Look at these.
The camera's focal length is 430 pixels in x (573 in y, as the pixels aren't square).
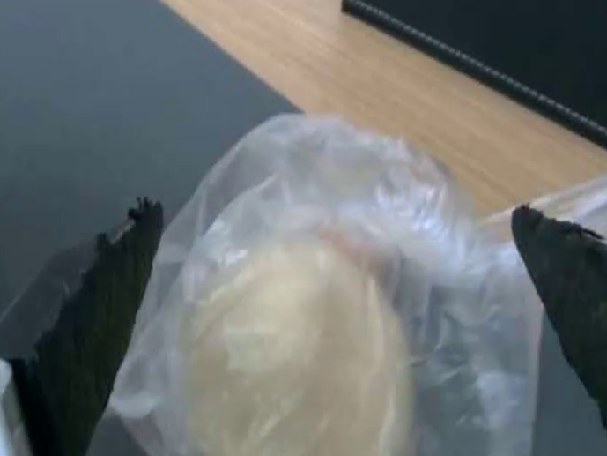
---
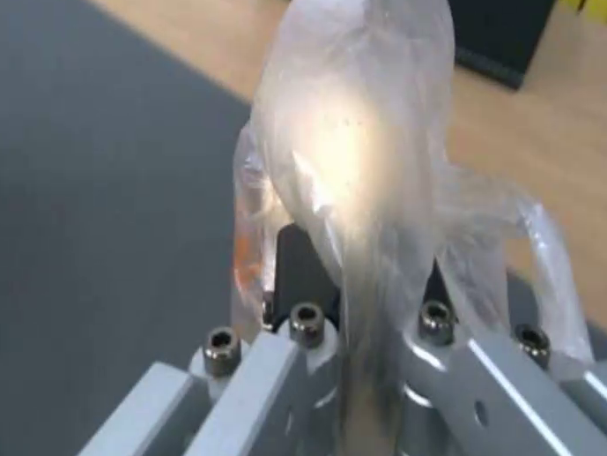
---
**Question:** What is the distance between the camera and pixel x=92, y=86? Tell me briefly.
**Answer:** Pixel x=92, y=86 sits 9.4 inches from the camera.

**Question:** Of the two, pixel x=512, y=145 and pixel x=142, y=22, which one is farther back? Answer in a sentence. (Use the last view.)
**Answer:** Of pixel x=512, y=145 and pixel x=142, y=22, the one sitting further away is pixel x=142, y=22.

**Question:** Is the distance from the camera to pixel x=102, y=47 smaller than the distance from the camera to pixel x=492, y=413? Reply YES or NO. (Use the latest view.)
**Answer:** NO.

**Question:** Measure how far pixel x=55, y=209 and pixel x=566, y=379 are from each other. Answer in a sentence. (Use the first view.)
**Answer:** A string stretched from pixel x=55, y=209 to pixel x=566, y=379 would measure 8.5 inches.

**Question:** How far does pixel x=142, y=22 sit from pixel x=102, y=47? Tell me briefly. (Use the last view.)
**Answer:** Going straight from pixel x=102, y=47 to pixel x=142, y=22 covers 1.3 inches.

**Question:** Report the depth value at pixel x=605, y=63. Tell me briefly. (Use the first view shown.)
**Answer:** Pixel x=605, y=63 lies at roughly 9.3 inches from the camera.

